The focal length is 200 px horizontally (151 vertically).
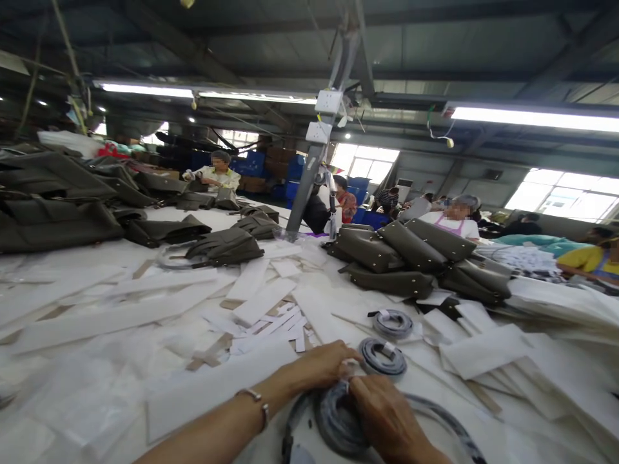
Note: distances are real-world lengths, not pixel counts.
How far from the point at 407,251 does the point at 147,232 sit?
0.99 m

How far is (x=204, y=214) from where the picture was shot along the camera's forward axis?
1410 millimetres

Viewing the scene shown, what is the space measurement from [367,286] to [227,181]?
223.9 centimetres

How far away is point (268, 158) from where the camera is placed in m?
7.32

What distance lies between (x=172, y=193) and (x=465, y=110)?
1855mm

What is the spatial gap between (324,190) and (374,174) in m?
7.38

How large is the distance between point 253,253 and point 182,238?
0.45 m

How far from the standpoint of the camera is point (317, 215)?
86.3 centimetres

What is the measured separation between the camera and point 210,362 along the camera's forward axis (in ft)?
1.31

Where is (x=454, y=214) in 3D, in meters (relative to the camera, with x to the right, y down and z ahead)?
(1.307, -0.206, 1.696)

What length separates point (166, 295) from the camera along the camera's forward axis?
552mm

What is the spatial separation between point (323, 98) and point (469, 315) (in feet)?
3.42

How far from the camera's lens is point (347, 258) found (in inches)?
33.33

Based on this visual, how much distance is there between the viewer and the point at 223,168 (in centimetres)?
224.4

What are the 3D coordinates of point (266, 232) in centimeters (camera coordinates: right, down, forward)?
(-24.0, 0.1, 113.8)

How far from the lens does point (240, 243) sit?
0.73m

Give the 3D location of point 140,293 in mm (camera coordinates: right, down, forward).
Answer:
(-427, 207, 543)

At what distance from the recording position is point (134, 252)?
30.11 inches
